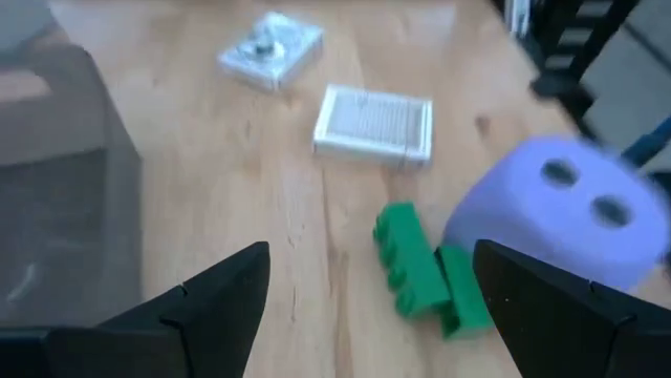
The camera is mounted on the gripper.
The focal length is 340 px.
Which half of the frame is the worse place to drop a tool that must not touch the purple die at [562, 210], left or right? right
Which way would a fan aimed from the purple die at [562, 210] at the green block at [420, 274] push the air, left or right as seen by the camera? left
